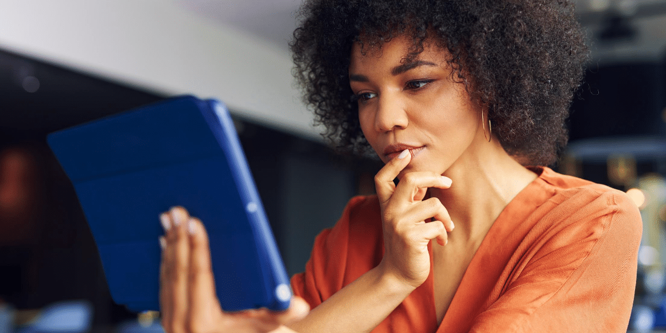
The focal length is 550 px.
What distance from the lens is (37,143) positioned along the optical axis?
5.38m

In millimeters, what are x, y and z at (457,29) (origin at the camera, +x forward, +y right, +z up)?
(974, 219, 241)

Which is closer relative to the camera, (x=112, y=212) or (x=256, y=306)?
(x=256, y=306)

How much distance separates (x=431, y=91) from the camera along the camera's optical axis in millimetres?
928

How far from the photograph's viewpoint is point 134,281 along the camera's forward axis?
0.64 m

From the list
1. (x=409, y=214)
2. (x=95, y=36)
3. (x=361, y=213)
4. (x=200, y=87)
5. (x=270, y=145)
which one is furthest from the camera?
(x=270, y=145)

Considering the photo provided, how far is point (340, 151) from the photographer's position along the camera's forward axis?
142cm

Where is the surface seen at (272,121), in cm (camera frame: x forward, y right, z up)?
(560, -62, 46)

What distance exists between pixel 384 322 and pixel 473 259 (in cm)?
20

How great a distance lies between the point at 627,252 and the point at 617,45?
557 centimetres

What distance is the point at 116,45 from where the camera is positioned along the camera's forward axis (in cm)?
395

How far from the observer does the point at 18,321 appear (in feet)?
16.0

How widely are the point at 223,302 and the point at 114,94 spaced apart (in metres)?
3.98

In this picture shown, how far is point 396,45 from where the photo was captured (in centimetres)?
94

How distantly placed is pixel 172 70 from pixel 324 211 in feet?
10.1

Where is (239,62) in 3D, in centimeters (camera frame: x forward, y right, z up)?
(517, -88, 97)

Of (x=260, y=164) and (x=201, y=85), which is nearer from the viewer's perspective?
(x=201, y=85)

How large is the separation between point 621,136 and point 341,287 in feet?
10.5

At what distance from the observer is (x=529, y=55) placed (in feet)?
3.37

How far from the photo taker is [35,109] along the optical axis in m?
4.56

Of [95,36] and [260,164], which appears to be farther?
[260,164]

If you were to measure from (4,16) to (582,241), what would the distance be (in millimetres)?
3495

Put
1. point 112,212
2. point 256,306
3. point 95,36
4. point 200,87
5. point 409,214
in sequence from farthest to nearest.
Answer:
1. point 200,87
2. point 95,36
3. point 409,214
4. point 112,212
5. point 256,306
